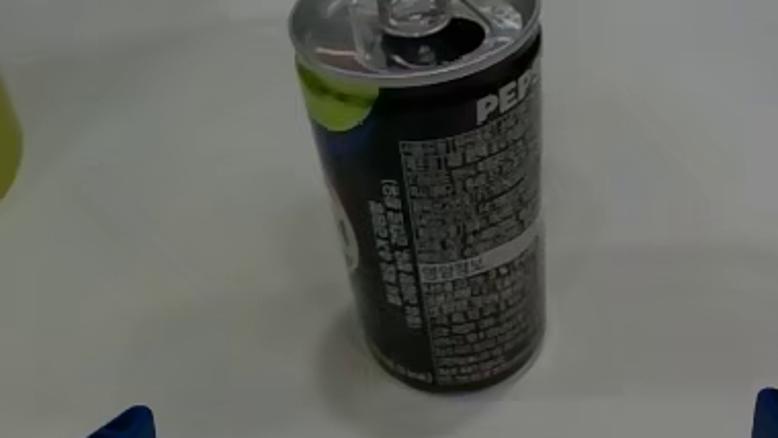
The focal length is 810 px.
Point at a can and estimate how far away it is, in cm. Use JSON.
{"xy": [422, 103], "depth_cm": 15.1}
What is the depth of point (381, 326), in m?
0.203
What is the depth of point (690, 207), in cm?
26.2
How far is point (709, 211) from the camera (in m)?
0.259
